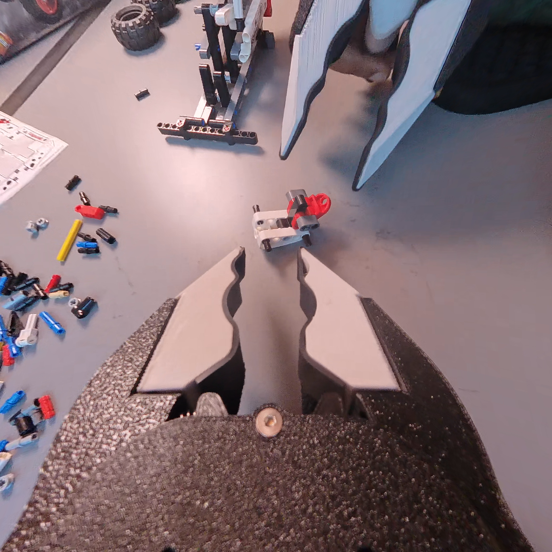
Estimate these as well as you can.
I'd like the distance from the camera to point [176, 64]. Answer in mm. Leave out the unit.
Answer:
279
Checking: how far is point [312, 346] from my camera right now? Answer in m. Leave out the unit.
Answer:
0.075
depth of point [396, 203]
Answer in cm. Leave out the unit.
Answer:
18.6
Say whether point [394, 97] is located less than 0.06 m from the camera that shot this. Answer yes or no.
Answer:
no
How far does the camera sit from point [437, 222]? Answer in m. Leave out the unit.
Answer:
0.177
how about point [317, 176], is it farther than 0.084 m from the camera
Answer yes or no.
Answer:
yes
